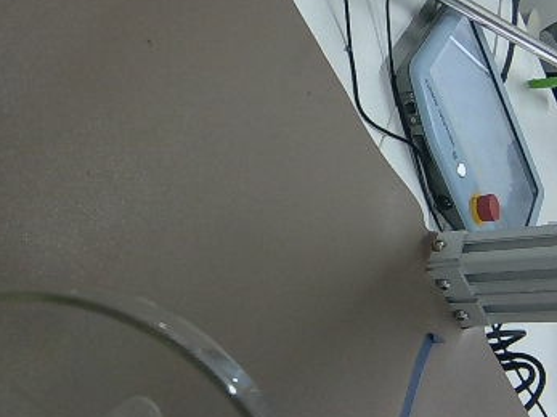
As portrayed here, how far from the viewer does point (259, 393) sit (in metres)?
0.34

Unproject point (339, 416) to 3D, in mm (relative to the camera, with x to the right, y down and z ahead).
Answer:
(32, 108, 401)

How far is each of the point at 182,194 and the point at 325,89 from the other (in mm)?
138

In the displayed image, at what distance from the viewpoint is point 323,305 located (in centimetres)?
40.0

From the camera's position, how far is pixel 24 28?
26.5 centimetres

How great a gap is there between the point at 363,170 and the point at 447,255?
86 mm

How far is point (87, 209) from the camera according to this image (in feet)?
0.92

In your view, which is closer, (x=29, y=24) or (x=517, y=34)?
(x=29, y=24)

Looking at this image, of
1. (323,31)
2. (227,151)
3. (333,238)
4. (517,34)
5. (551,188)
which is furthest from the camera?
(551,188)

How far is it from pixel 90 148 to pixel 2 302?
7.5cm

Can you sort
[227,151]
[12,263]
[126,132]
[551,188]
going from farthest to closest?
[551,188] → [227,151] → [126,132] → [12,263]

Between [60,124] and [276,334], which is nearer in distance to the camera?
[60,124]

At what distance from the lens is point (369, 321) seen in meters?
0.43

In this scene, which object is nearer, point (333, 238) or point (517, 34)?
point (333, 238)

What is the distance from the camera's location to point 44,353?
24.1 centimetres

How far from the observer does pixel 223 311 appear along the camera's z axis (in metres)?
0.34

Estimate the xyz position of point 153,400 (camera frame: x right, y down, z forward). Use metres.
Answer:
(-0.045, 0.069, 0.275)

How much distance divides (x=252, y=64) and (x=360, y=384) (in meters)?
0.18

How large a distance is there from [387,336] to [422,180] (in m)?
0.32

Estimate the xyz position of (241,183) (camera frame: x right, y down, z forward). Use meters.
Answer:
(-0.018, -0.012, 0.357)

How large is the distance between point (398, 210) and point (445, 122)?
29.7 cm

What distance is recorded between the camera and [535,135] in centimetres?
104.8

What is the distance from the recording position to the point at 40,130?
26.7cm
